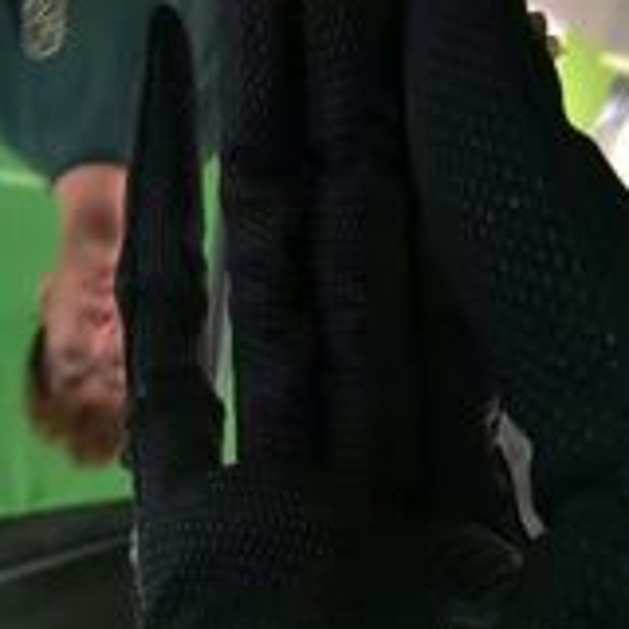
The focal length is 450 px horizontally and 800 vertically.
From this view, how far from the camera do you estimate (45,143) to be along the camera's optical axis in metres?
0.66

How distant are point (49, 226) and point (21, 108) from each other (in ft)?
1.74

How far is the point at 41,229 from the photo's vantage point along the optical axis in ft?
3.61

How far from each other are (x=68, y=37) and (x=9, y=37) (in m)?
0.08

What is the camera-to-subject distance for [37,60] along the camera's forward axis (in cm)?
61.2

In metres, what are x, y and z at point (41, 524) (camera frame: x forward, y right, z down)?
(2.293, -1.413, 0.610)

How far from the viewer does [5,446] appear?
1170mm

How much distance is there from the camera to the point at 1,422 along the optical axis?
1149mm

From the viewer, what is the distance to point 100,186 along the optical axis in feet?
2.23

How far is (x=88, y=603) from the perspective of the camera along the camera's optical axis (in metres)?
2.18

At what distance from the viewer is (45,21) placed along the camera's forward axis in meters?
0.59

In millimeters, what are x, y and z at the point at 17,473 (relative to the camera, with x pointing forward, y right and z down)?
(1205, -810, 244)

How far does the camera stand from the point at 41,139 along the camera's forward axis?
661 millimetres

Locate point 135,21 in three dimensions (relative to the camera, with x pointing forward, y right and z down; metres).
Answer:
(0.620, -0.258, -0.237)

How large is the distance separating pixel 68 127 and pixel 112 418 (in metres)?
0.26
